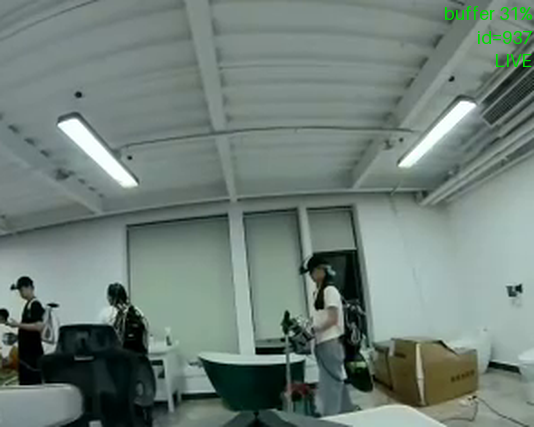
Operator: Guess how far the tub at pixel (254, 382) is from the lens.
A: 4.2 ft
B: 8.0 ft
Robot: B
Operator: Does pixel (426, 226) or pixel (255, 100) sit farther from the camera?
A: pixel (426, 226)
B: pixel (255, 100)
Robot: A
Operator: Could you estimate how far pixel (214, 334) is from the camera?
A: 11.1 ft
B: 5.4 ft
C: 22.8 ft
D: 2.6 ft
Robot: A
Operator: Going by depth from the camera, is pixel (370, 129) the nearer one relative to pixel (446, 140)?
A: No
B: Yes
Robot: B
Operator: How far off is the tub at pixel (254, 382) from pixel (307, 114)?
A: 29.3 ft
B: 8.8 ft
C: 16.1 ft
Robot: B
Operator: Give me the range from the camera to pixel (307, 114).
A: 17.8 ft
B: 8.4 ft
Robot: B
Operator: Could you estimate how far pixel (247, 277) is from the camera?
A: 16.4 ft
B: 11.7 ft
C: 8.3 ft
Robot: B
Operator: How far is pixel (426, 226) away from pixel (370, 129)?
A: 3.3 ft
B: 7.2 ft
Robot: B
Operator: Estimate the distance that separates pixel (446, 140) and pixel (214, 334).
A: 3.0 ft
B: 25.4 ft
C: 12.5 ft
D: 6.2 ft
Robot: C
